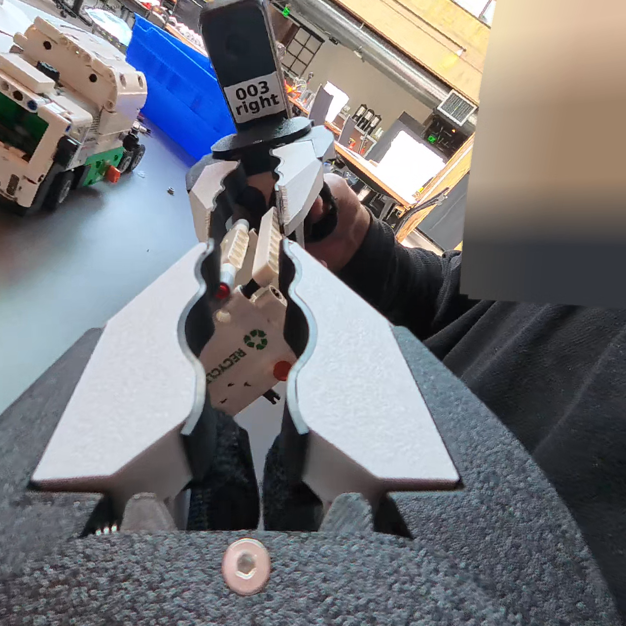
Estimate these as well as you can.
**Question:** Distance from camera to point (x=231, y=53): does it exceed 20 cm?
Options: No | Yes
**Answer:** Yes

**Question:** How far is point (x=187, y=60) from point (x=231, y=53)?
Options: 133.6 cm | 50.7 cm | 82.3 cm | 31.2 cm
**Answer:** 31.2 cm

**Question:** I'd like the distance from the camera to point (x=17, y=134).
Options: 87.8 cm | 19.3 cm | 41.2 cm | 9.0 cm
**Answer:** 19.3 cm

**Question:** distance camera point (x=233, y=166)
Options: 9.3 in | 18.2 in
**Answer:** 9.3 in

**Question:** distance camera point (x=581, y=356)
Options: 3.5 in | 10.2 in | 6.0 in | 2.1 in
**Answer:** 10.2 in

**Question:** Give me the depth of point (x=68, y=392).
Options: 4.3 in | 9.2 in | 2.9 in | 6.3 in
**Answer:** 2.9 in

